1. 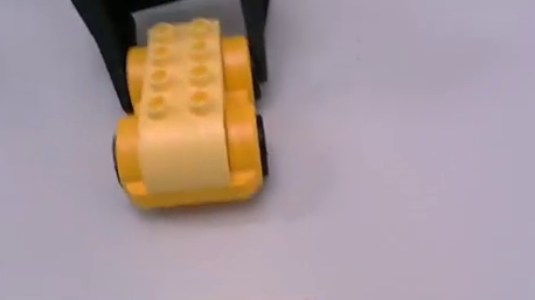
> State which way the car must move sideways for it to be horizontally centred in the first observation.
Right.
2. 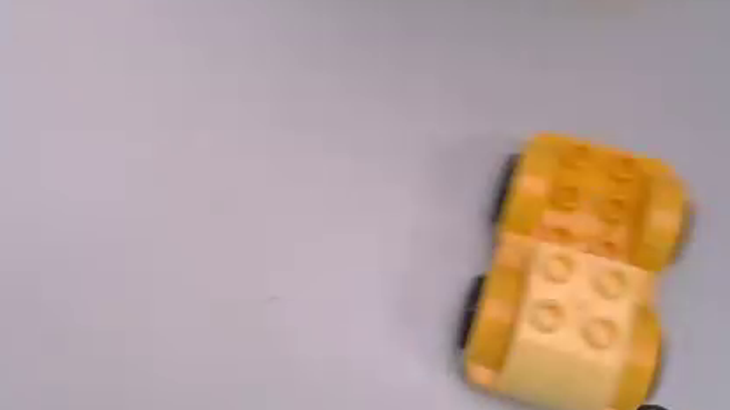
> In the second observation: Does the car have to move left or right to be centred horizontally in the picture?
Left.
